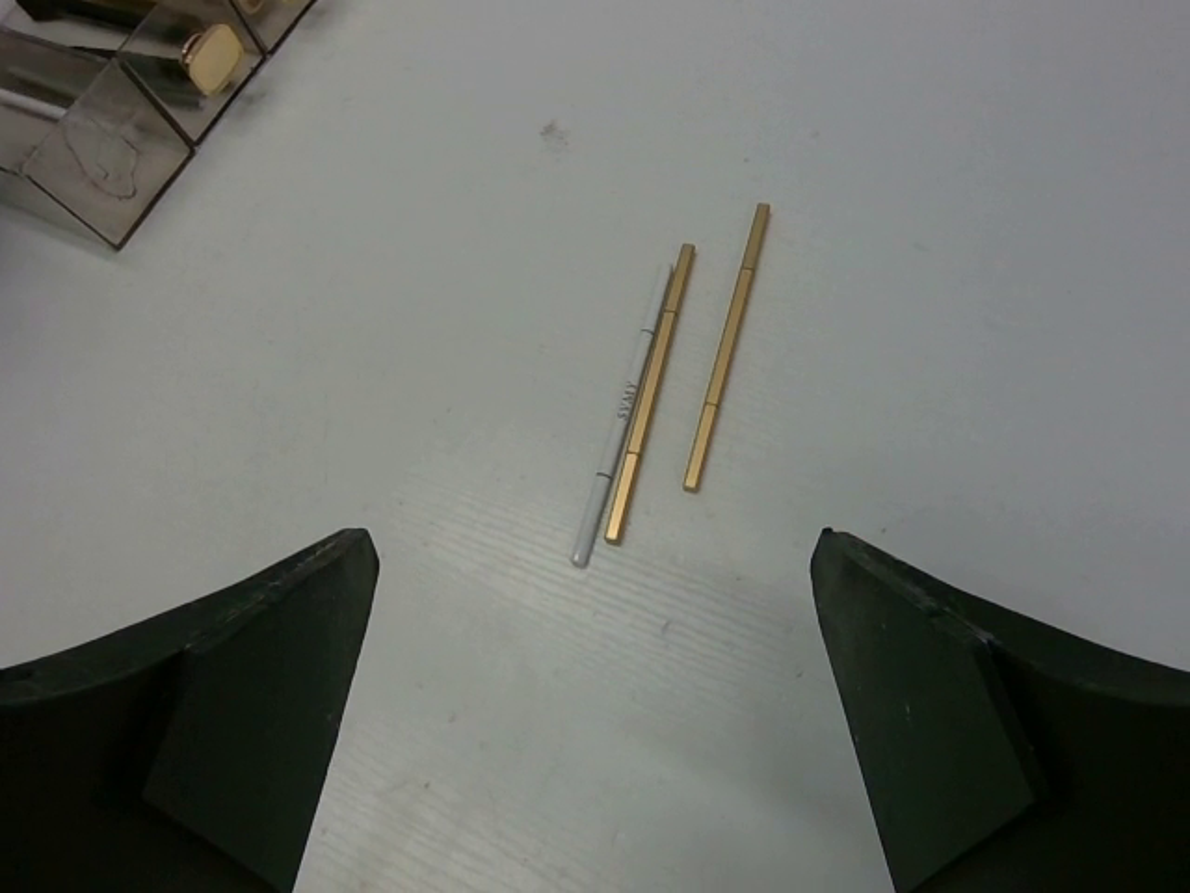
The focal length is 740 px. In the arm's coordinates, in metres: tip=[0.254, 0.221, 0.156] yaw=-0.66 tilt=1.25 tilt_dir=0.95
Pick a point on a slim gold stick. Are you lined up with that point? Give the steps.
Slim gold stick: pixel (740, 296)
Spot straight below the gripper: (646, 644)
Gap right in the picture ≈ 0.049 m
Gap up in the picture ≈ 0.155 m
Picture right, in the arm's axes = (cos(yaw), sin(yaw)) = (cos(-0.66), sin(-0.66)) = (0.790, -0.613)
Picture up, in the arm's axes = (-sin(yaw), cos(yaw)) = (0.613, 0.790)
Move = gap right × picture right + gap up × picture up = 0.049 × (0.790, -0.613) + 0.155 × (0.613, 0.790) = (0.134, 0.092) m
Goal = tip + move = (0.254, 0.221) + (0.134, 0.092) = (0.388, 0.313) m
Distance to move = √(0.134² + 0.092²) = 0.163 m
Lined up (within 0.02 m)? 0.163 ≥ 0.02, so no
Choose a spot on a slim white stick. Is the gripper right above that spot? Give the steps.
Slim white stick: pixel (614, 451)
Spot straight below the gripper: (646, 644)
Gap right in the picture ≈ -0.012 m
Gap up in the picture ≈ 0.082 m
Picture right, in the arm's axes = (cos(yaw), sin(yaw)) = (cos(-0.66), sin(-0.66)) = (0.790, -0.613)
Picture up, in the arm's axes = (-sin(yaw), cos(yaw)) = (0.613, 0.790)
Move = gap right × picture right + gap up × picture up = -0.012 × (0.790, -0.613) + 0.082 × (0.613, 0.790) = (0.041, 0.072) m
Goal = tip + move = (0.254, 0.221) + (0.041, 0.072) = (0.295, 0.293) m
Distance to move = √(0.041² + 0.072²) = 0.083 m
Lined up (within 0.02 m)? 0.083 ≥ 0.02, so no
